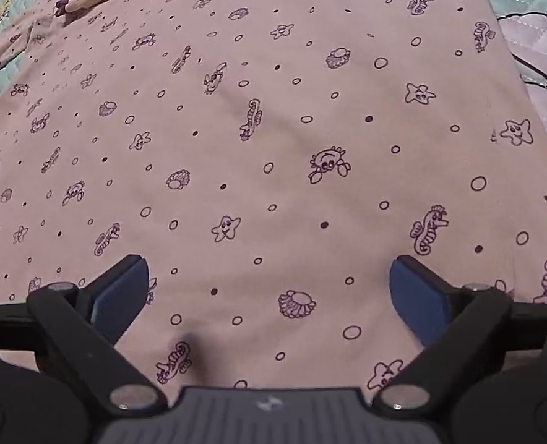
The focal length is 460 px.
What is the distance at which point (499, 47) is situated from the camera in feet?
0.579

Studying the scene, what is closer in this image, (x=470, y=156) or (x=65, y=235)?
(x=470, y=156)

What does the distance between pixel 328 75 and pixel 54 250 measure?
17.9 centimetres

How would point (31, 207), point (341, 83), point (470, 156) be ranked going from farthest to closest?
1. point (31, 207)
2. point (341, 83)
3. point (470, 156)

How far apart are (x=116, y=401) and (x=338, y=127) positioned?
162 mm

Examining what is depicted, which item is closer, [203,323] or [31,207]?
[203,323]

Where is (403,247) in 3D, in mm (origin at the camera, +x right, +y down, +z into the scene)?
(47, 10, 163)

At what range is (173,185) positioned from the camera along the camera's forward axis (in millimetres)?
230

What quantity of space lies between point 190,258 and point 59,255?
0.093 m

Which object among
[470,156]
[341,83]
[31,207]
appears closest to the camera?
[470,156]

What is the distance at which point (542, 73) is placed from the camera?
168mm

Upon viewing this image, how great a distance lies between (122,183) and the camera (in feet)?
0.812

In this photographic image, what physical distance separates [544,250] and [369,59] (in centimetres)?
12.4

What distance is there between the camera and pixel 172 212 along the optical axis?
0.723 feet

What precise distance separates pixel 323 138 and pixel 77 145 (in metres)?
0.174

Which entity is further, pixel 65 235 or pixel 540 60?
pixel 65 235

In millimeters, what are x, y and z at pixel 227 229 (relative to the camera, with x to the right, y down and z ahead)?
(-20, 3, 201)

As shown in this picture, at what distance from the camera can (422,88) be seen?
18.9 cm

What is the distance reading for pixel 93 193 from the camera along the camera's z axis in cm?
25.4

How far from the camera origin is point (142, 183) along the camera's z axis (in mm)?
241

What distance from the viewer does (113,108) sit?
286mm

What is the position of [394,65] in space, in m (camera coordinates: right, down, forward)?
(0.057, -0.071, 0.201)

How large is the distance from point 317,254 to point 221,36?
169mm
